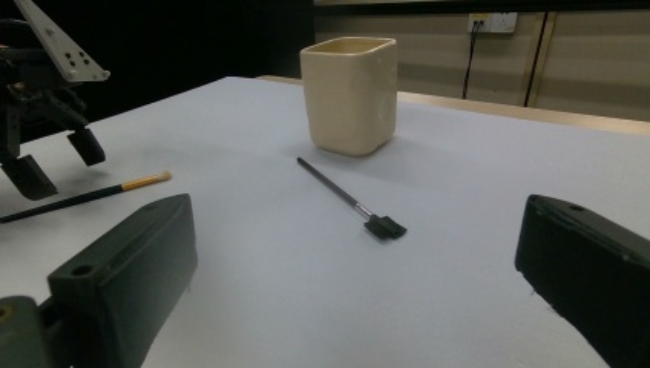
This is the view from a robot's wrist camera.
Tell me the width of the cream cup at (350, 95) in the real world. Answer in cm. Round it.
approximately 10 cm
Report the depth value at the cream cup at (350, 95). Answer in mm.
approximately 322 mm
